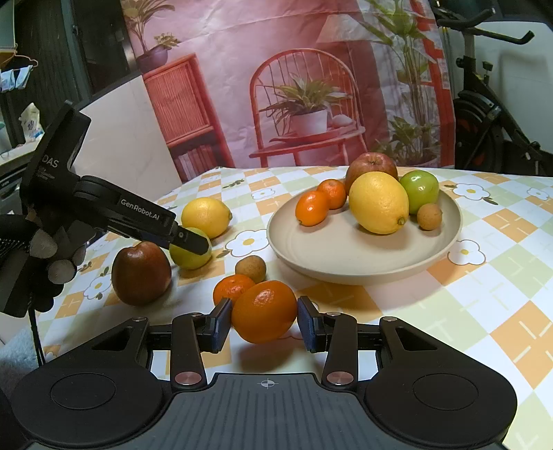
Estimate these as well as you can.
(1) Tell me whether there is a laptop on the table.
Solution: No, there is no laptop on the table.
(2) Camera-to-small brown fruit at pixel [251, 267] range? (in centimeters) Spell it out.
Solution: Twenty-two centimetres
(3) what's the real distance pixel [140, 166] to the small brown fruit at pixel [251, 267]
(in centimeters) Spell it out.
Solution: One hundred sixteen centimetres
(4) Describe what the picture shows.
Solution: A black gripper holds an orange fruit over a checkered, flower-patterned tablecloth, with a bowl of fruit behind it, another black robotic arm by more fruit on the left, and a backdrop showing red chairs and plants.
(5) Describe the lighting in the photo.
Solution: The scene is brightly lit, with the tabletop looking especially pale toward the right.
